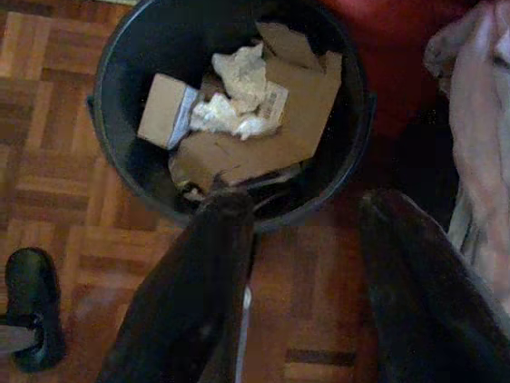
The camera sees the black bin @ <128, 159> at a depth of 39.3 centimetres.
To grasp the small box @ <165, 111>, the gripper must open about 5.6 centimetres.
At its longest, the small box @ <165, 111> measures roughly 8.2 centimetres.
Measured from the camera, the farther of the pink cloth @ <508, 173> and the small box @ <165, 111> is the small box.
